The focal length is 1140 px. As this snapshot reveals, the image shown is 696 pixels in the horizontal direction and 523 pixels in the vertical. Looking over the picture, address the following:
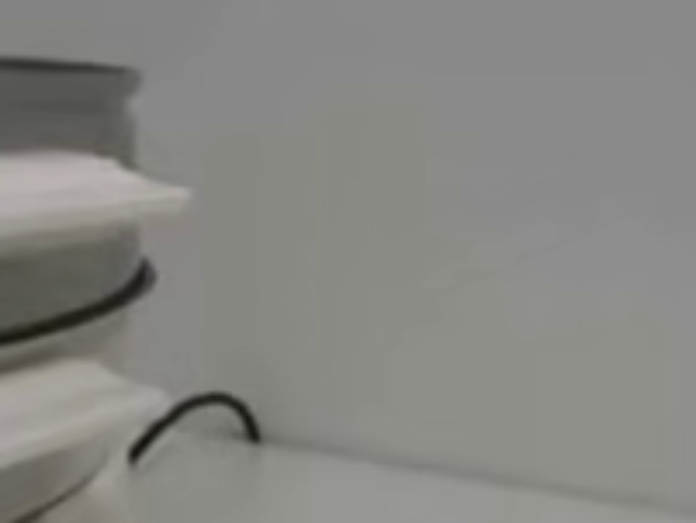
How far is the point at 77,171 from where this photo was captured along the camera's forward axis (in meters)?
0.336

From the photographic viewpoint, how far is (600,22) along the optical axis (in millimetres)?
557

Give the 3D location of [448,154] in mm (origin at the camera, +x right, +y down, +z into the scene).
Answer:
(55, -57, 613)

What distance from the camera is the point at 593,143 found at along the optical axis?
569 millimetres

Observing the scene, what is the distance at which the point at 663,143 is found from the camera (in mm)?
549

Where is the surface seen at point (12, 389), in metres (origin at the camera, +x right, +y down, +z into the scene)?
(-0.084, 0.034, 0.330)

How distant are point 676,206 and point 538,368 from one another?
119 mm

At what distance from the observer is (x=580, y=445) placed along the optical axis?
0.599m

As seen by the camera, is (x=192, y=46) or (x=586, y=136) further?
(x=192, y=46)

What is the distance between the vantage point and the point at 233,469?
0.665 m

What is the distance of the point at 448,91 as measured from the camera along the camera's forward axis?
608 millimetres

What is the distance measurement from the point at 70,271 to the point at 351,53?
0.309 metres

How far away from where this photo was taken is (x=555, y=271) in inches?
23.24

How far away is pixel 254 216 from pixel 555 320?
0.622 ft

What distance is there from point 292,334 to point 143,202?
0.352 metres

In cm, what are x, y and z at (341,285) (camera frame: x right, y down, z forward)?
(-0.1, 1.4, 66.1)

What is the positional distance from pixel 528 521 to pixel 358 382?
13.8cm

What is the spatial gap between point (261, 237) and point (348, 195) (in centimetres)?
6.3

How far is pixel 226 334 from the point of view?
70.9 centimetres
